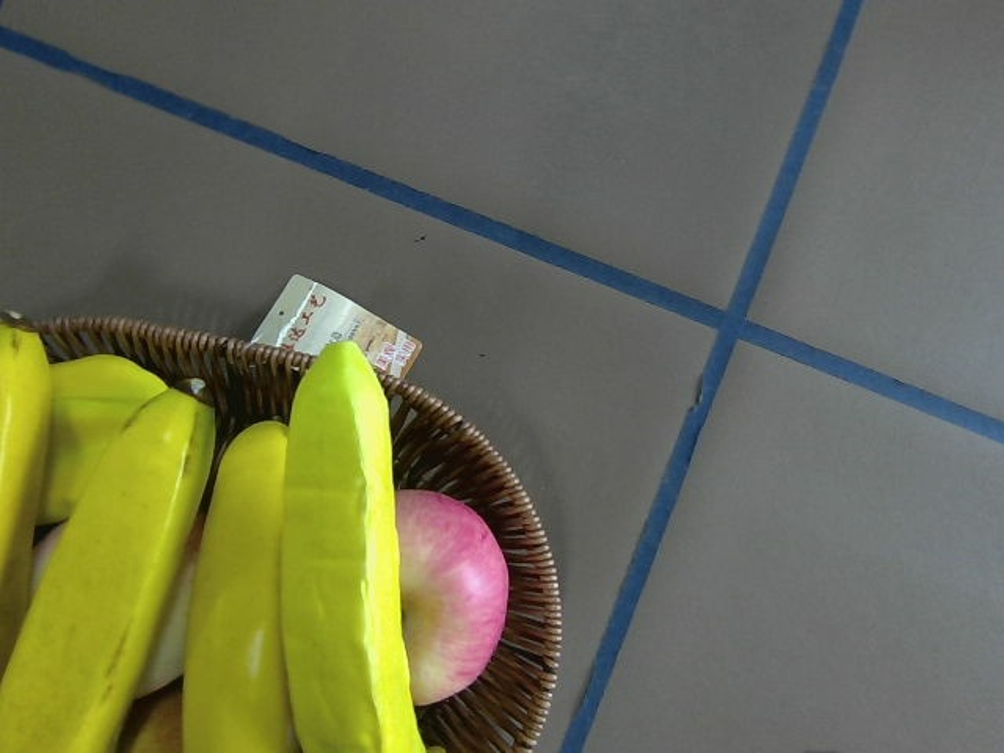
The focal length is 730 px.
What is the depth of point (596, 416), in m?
0.354
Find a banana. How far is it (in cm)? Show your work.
Position in the image: (85, 642)
Endpoints: (54, 556), (167, 600)
Size in pixels = sqrt((167 - 54)^2 + (600 - 556)^2) = 121 px
Real size: about 3.8 cm
Distance = focal length * real size / size in pixels = 730 * 3.8 / 121 = 22.9 cm
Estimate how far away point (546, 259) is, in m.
0.358
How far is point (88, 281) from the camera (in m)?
0.351
